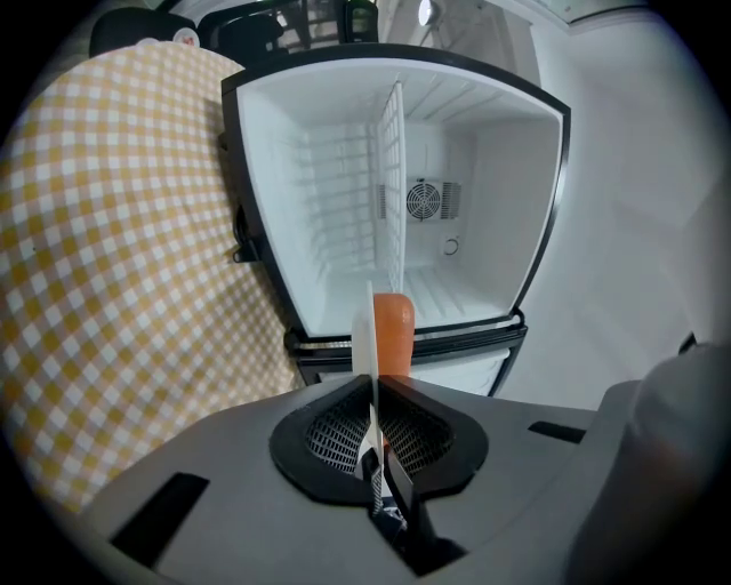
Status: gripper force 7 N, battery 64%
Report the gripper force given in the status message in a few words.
7 N
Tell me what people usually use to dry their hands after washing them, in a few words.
A towel
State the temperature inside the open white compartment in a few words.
Can't tell from the photo
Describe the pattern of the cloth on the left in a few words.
Yellow and white checks
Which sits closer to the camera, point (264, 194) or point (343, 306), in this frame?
Point (264, 194).
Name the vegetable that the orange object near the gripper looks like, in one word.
Carrot
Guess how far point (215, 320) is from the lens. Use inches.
6.0 inches.
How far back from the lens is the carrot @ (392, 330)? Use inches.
5.2 inches.
